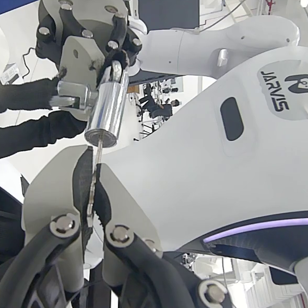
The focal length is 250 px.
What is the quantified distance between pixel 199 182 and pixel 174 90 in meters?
4.68

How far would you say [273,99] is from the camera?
0.31m

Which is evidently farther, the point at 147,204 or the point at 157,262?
the point at 147,204

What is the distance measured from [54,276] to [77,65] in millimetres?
132

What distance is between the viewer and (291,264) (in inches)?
12.43

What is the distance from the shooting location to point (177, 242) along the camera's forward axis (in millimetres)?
389

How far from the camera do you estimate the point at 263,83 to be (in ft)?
1.08

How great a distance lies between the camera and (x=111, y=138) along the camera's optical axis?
0.430 feet

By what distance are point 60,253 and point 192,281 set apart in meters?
0.04

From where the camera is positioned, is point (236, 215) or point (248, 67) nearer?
point (236, 215)

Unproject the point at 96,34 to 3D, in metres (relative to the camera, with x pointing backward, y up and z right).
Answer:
(-0.191, 0.092, -0.044)

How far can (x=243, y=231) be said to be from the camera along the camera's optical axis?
31.7cm

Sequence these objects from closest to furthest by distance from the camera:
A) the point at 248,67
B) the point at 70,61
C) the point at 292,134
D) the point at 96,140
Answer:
the point at 96,140, the point at 70,61, the point at 292,134, the point at 248,67

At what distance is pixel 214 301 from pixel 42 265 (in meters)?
0.05

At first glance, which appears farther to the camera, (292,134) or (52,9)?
(292,134)

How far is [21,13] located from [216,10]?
5.27m

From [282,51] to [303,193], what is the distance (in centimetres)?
19.4

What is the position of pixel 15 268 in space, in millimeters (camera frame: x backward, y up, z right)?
(-65, -34, -40)

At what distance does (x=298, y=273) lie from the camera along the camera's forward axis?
30.7cm

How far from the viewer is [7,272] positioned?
65mm

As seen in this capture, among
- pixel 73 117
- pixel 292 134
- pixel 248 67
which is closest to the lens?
pixel 73 117

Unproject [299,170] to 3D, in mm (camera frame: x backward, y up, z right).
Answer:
(-279, -16, 142)

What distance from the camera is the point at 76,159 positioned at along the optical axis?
11.4 cm
